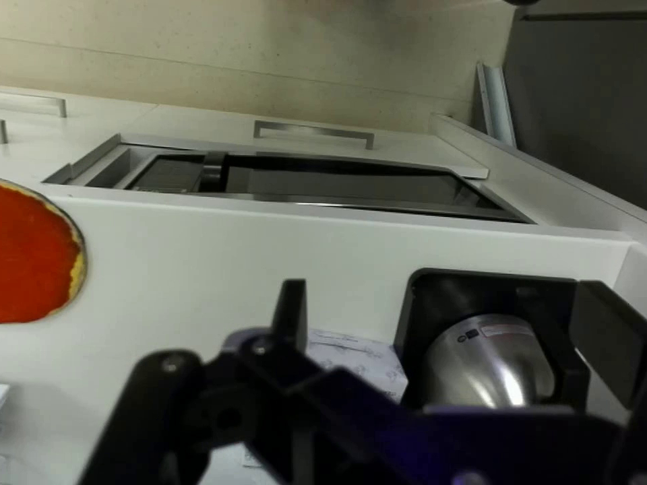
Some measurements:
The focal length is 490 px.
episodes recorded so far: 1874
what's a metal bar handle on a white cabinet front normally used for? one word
Opening
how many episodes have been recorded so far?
1874 episodes have been recorded so far.
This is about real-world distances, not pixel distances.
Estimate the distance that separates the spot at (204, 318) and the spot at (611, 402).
48.8 cm.
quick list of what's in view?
red-topped round base, dark-fronted appliance, shiny metal object, black container, printed white box, gripper
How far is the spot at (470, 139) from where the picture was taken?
108.8 cm.
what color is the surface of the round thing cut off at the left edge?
It's mostly red, with a yellowish rim.
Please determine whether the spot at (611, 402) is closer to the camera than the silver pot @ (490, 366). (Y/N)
N.
